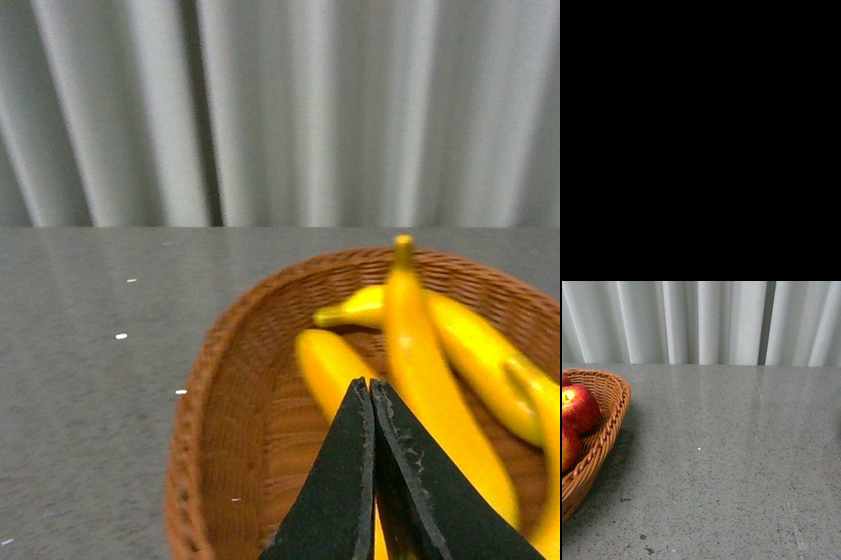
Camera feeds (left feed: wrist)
Q1. Work out how far the bananas at (431, 385) is from the camera's viewpoint.
(A) 6.8 inches
(B) 4.1 inches
(C) 11.1 inches
(D) 2.5 inches
A1. (C) 11.1 inches

Q2. Work out how far the point at (273, 38) is from the camera's viewpoint.
(A) 21.3 inches
(B) 5.1 inches
(C) 43.7 inches
(D) 10.4 inches
A2. (A) 21.3 inches

Q3. Work out how far the point at (109, 457) is from the camera's viewpoint.
(A) 12.3 inches
(B) 8.2 inches
A3. (A) 12.3 inches

Q4. Work out how far the point at (355, 261) is from the camera's viewpoint.
(A) 7.6 inches
(B) 15.6 inches
(C) 32.2 inches
(D) 66.5 inches
A4. (B) 15.6 inches

Q5. Work out how far the point at (110, 105) is from the camera's viewpoint.
(A) 38.5 inches
(B) 14.2 inches
(C) 23.4 inches
(D) 63.5 inches
A5. (C) 23.4 inches

Q6. Work out how far the point at (361, 464) is from the camera's viewpoint.
(A) 2.8 inches
(B) 1.2 inches
(C) 1.8 inches
(D) 4.4 inches
A6. (A) 2.8 inches

